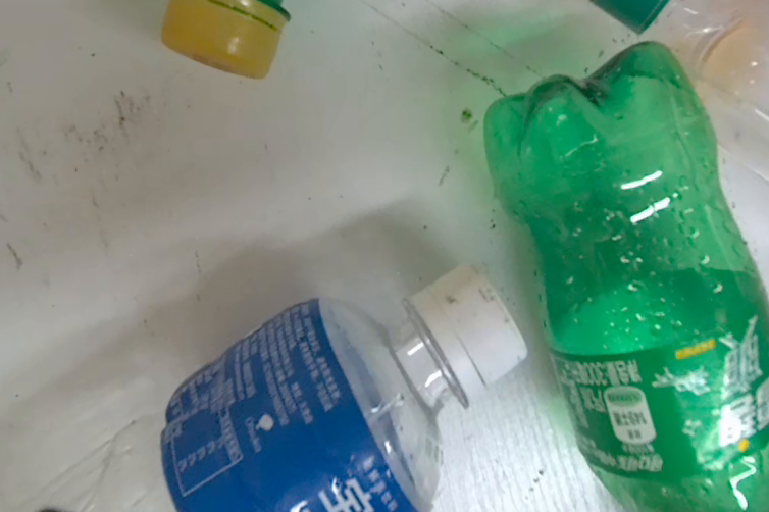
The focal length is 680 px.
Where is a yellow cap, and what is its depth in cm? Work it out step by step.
Pixel: (222, 24)
Edges: (167, 10), (278, 46)
Apparent span = √((278 − 167)² + (46 − 10)²) = 117 px
True span ≈ 2.9 cm
Depth = focal length × true span ÷ apparent span = 680 × 2.9 ÷ 117 = 16.9 cm
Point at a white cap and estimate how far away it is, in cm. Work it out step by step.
Pixel: (467, 322)
Edges: (438, 350), (507, 310)
Apparent span = √((507 − 438)² + (350 − 310)²) = 80 px
True span ≈ 2.0 cm
Depth = focal length × true span ÷ apparent span = 680 × 2.0 ÷ 80 = 17.0 cm
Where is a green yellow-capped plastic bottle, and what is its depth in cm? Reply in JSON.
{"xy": [678, 386], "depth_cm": 16.7}
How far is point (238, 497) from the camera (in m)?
0.156
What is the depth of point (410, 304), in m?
0.186
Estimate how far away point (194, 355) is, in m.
0.214
